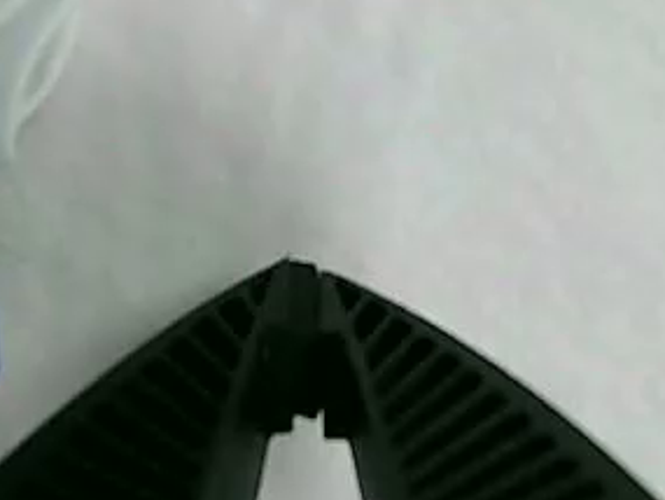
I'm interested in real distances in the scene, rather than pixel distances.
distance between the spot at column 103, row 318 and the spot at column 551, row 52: 7.2 centimetres.
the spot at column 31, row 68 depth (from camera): 13.6 centimetres.
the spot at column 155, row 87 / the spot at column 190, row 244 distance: 2.2 centimetres.
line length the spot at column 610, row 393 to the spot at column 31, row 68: 9.0 centimetres.
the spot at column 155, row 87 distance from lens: 14.4 centimetres.
